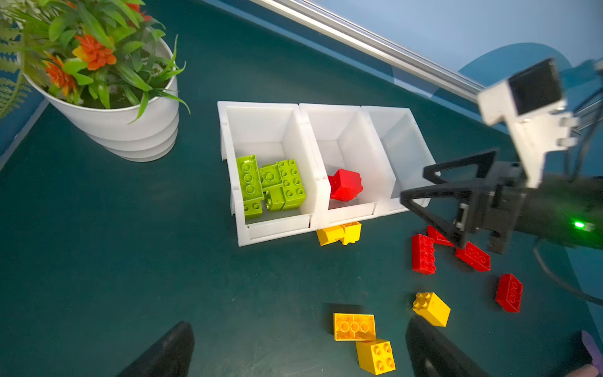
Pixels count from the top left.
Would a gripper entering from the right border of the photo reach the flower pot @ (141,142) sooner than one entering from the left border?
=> no
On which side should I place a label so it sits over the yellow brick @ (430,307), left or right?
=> right
